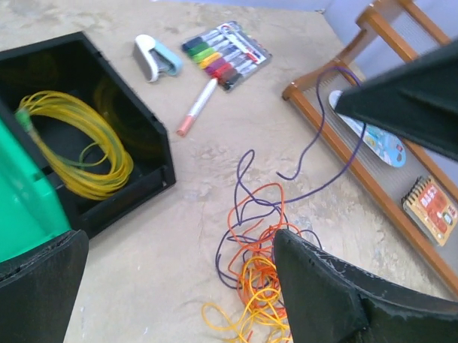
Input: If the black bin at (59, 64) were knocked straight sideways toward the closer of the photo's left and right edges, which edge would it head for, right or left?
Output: left
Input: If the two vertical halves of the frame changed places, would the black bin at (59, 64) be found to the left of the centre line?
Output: no
